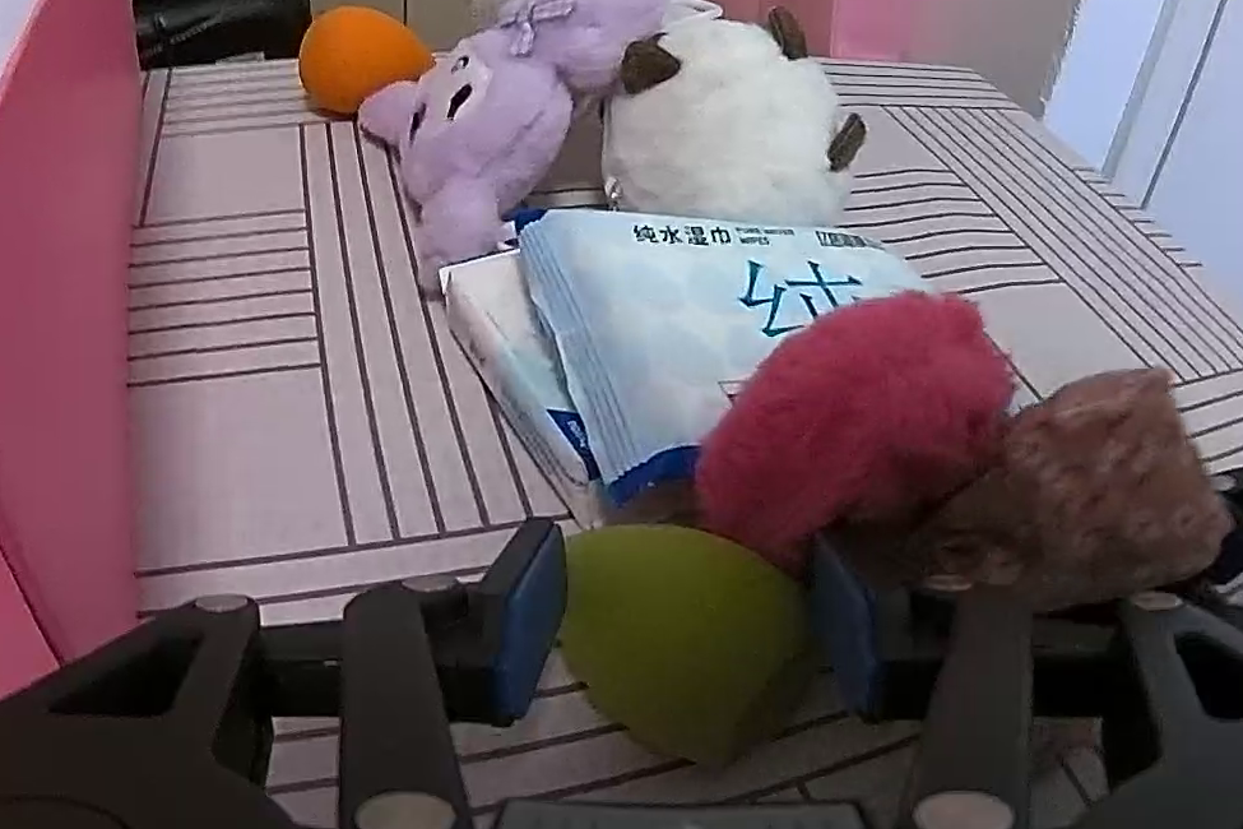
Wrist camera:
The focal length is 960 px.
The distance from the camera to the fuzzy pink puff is 14.6 centimeters.
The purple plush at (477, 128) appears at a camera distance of 26.7 centimeters.
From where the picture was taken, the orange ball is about 32.1 centimeters away.
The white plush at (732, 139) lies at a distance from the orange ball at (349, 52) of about 15.4 centimeters.
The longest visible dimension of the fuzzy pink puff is 5.8 centimeters.
